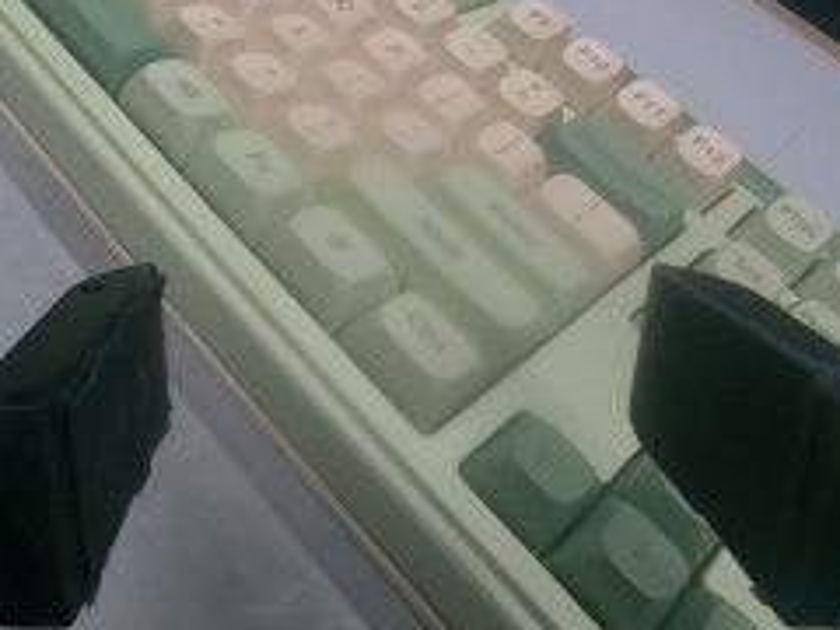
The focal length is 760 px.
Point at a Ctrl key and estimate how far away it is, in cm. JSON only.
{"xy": [407, 344], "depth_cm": 12.8}
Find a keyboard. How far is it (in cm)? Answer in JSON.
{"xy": [407, 180], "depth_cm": 15.9}
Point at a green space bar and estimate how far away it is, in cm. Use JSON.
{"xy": [89, 12], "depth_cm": 16.0}
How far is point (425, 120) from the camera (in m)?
0.168
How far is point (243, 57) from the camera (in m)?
0.163
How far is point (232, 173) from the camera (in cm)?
14.3
